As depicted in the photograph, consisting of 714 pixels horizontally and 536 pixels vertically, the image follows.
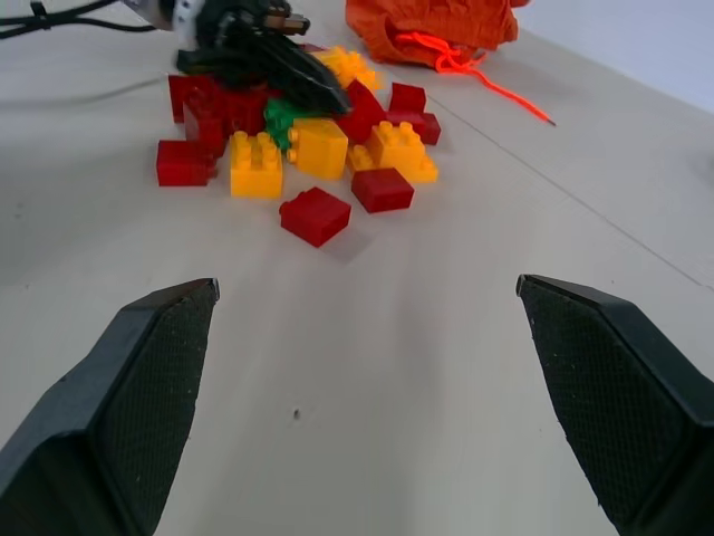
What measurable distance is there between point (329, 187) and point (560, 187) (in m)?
0.19

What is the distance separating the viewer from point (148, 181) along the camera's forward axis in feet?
0.90

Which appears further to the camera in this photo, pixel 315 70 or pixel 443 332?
pixel 315 70

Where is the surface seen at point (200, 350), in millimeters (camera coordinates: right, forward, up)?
(-31, 91, -17)

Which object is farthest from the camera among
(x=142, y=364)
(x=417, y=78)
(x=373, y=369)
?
(x=417, y=78)

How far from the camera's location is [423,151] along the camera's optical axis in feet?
1.00

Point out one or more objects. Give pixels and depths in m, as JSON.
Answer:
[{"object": "green block", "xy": [285, 115], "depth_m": 0.297}]

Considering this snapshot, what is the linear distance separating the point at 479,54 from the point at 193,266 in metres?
0.49

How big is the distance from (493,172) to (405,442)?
243 millimetres

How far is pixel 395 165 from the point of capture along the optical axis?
0.30m

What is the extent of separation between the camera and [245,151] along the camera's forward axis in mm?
276

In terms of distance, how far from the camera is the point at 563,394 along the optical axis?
84mm

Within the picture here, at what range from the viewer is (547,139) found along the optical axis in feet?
1.34

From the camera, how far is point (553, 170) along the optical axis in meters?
0.36

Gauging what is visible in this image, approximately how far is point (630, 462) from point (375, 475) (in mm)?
112

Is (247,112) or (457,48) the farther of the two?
(457,48)

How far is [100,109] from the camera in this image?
0.33m

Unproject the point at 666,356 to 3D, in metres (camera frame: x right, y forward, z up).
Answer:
(0.047, 0.065, -0.013)
